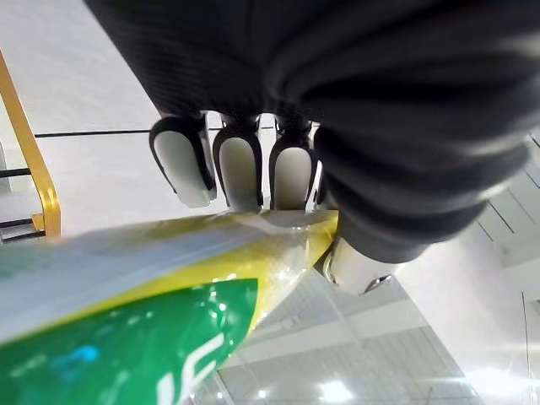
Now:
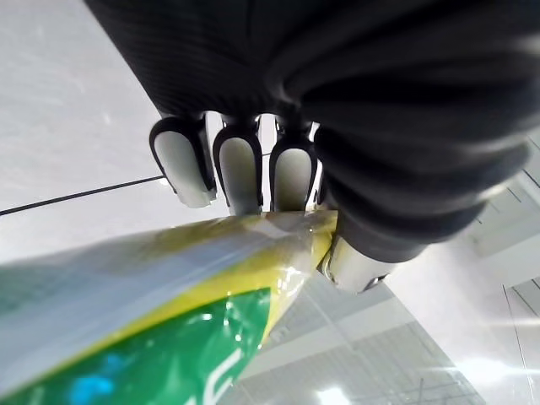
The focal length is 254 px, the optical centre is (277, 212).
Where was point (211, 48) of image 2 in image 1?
on the gripper
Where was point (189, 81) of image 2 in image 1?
on the gripper
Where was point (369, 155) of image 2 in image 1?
on the gripper
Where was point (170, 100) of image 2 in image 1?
on the gripper
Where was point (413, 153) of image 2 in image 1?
on the gripper
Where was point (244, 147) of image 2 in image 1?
on the gripper
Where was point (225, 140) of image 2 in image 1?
on the gripper
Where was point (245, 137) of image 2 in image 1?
on the gripper
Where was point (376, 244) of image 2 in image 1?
on the gripper
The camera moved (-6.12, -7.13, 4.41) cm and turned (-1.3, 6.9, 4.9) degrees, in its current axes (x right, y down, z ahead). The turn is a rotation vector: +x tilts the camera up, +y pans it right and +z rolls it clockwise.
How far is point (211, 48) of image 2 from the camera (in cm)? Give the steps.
Same point in image 1: it moves with the camera, so can't triangulate
Estimated depth ≈ 6.1 cm
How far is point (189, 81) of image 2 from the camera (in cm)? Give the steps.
Same point in image 1: it moves with the camera, so can't triangulate
Estimated depth ≈ 7.2 cm
